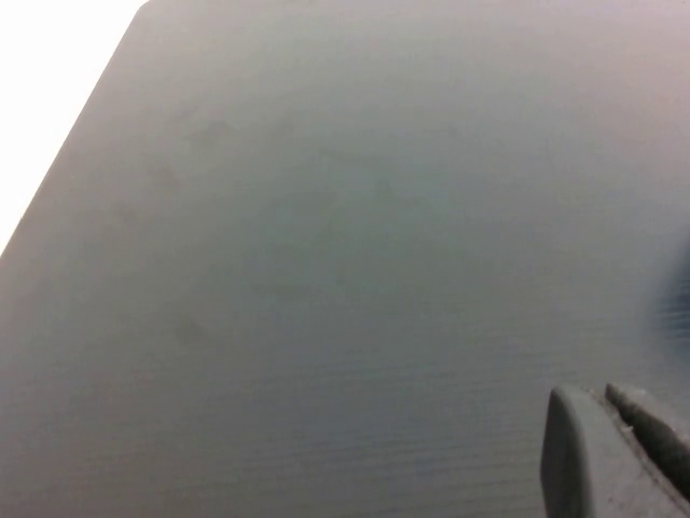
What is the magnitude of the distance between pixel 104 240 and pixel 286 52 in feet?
0.705

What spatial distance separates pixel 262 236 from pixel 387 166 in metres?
0.079

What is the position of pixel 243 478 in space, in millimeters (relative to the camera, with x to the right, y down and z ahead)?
(-31, 64, 198)

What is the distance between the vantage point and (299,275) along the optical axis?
267 mm

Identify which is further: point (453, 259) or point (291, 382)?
point (453, 259)

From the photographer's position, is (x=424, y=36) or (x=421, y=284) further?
(x=424, y=36)

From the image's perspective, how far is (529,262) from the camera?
0.265 meters

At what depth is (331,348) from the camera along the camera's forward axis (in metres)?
0.236

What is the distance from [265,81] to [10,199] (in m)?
0.168

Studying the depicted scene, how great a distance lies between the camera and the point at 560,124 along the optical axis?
0.349 m

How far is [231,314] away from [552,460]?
6.37 inches

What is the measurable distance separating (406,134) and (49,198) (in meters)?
0.184

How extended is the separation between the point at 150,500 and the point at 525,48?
36.0 centimetres

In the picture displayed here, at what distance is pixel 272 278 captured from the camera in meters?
0.266

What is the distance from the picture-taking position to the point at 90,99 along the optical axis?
0.408 meters

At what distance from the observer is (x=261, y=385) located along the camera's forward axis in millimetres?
224

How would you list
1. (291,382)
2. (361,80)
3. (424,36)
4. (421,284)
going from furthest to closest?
(424,36)
(361,80)
(421,284)
(291,382)

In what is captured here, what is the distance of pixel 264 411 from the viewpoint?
21.6 centimetres

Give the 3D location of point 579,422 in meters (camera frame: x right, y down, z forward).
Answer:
(0.034, 0.023, 0.098)

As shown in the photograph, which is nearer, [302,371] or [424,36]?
[302,371]

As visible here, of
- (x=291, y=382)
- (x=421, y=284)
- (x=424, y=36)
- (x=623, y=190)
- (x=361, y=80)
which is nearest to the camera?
(x=291, y=382)

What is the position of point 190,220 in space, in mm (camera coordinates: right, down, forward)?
(-72, -21, 300)

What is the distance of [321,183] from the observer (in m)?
0.319
